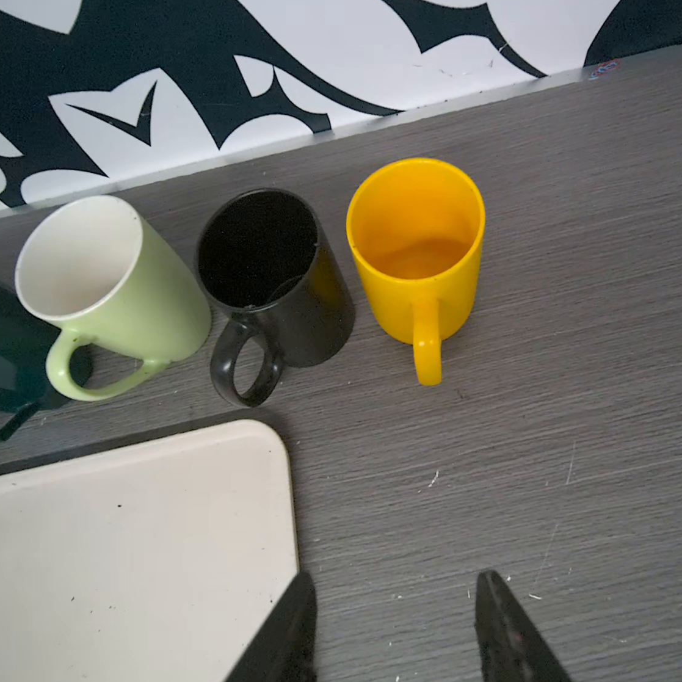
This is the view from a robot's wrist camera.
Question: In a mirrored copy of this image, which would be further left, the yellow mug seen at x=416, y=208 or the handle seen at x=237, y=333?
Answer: The yellow mug

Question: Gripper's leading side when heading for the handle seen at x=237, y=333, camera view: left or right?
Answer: Left

